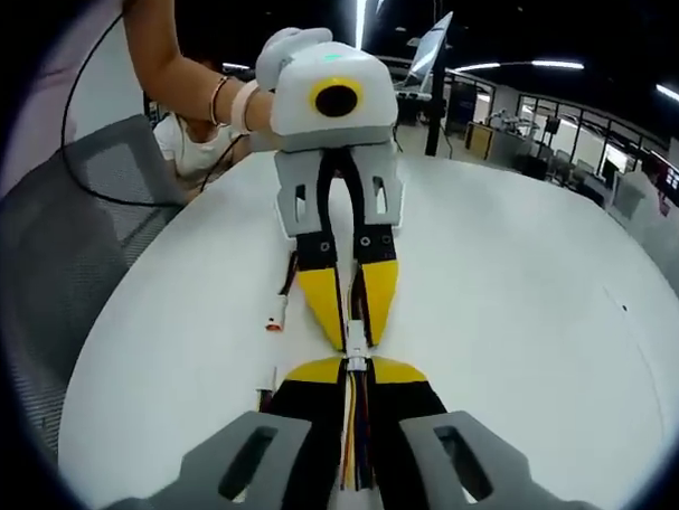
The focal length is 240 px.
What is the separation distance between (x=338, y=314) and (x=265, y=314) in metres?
0.056

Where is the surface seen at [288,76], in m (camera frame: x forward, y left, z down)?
(0.095, 0.028, -0.093)

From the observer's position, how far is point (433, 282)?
0.177 m

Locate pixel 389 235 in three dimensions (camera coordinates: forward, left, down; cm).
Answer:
(13.6, -2.9, -1.1)

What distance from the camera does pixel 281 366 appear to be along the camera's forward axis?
0.122 metres

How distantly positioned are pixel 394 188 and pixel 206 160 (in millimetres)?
743

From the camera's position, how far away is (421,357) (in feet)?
0.413

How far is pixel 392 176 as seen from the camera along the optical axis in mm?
143

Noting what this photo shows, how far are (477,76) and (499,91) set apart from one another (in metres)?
0.650

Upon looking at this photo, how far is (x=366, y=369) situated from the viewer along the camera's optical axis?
0.110 meters

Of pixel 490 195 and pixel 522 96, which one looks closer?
pixel 490 195

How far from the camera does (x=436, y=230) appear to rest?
0.239 m

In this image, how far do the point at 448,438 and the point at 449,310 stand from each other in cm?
11.7

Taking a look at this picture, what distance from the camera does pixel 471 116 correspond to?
4035 millimetres

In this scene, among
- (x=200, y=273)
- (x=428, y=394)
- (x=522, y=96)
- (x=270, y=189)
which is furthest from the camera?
(x=522, y=96)

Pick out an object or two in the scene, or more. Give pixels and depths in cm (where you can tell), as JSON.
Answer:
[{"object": "orange-tipped plug", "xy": [277, 314], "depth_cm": 15.0}, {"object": "grey chair", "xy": [64, 239]}]

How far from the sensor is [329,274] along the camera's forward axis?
0.425ft

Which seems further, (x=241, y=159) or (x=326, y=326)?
(x=241, y=159)
